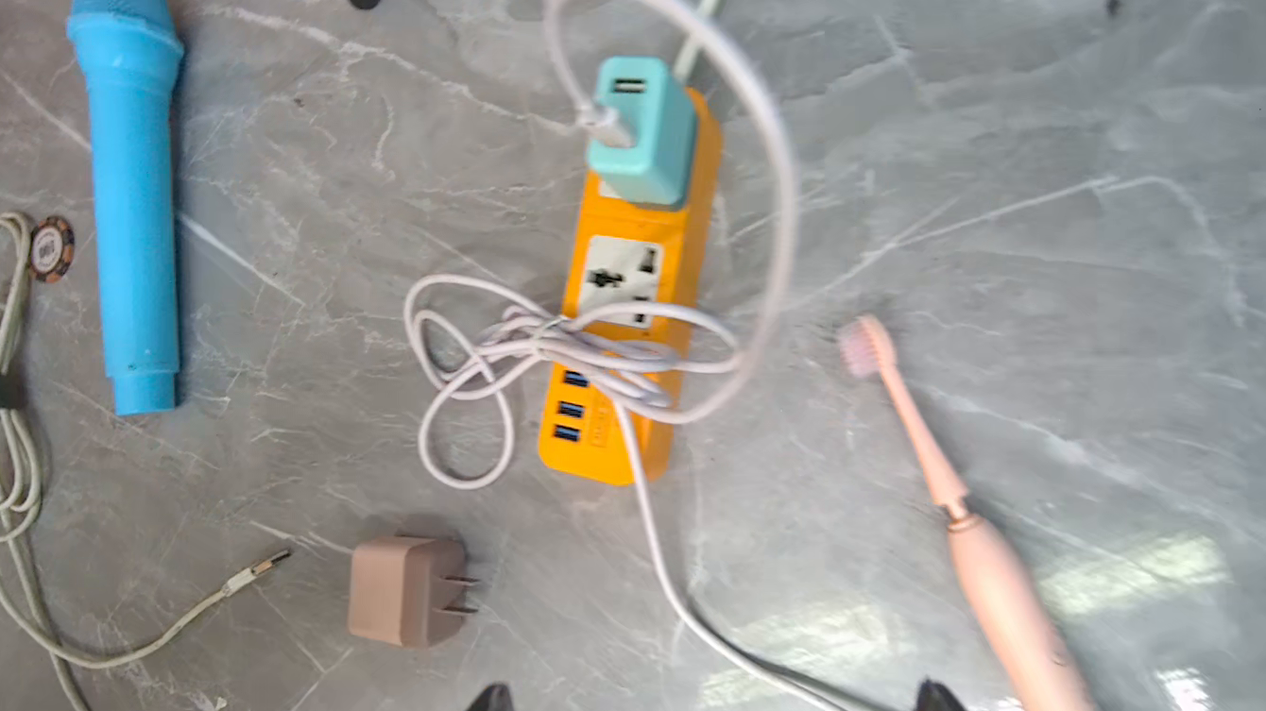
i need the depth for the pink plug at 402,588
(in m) 0.287 m
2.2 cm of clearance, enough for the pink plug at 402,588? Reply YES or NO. NO
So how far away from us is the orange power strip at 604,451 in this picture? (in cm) 26.4 cm
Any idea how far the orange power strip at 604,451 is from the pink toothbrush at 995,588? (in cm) 15.7 cm
